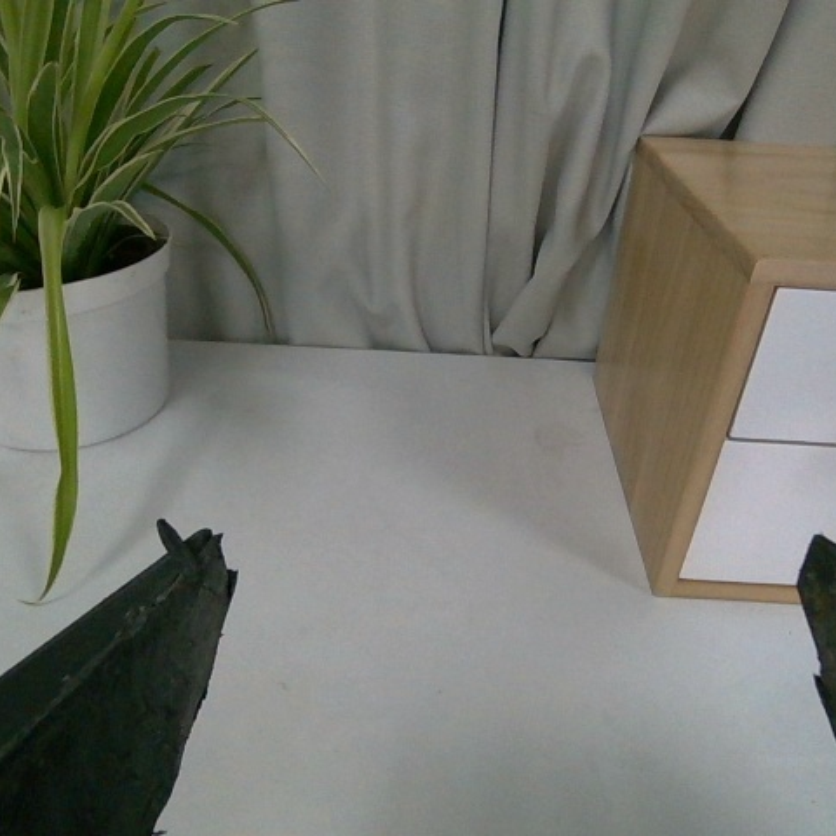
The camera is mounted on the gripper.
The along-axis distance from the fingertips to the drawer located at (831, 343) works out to 21.5 cm.
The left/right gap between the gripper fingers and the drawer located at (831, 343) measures 17.0 cm to the right.
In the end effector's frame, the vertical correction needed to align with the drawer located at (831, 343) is 5.5 cm down.
